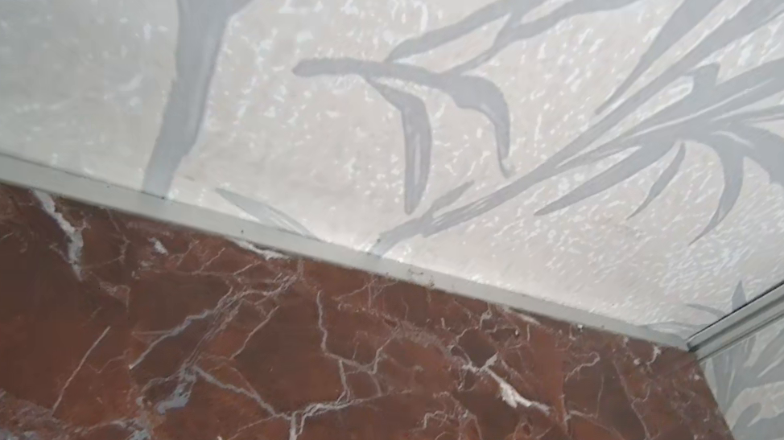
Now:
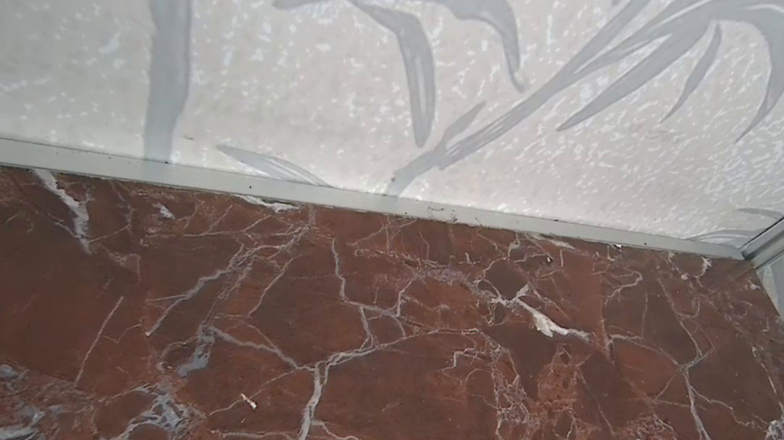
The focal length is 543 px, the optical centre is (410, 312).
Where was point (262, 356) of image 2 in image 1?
[242, 400]
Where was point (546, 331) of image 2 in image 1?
[511, 401]
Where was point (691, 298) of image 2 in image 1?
[641, 382]
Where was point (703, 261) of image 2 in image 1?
[654, 348]
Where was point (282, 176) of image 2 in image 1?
[273, 224]
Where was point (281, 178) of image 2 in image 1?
[272, 226]
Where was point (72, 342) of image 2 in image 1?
[54, 368]
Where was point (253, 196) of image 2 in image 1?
[246, 241]
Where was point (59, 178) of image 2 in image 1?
[57, 202]
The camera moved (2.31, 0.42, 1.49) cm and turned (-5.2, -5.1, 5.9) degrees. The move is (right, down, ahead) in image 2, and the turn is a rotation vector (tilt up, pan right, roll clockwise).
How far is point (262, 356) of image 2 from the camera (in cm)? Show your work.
Match in image 1: (242, 400)
Lens distortion: small
Corrected for the turn = (242, 400) rotated by (5.2, 5.1, -5.9) degrees = (302, 362)
Parallax in x = 302 - 262 = 40 px
Pixels from centre = 302 - 410 = -108 px
Depth = (focal length * move right - pixels from centre * move ahead) / parallax = (543 * 2.31 - (-108) * 1.49) / 40 = (1254.33 - (-160.92)) / 40 = 1415.25 / 40 = 35.4 cm
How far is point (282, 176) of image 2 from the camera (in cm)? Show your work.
Match in image 1: (273, 224)
Lens distortion: small, but non-square pixels can throw off triangulation
Depth by eye ~ 46.2 cm
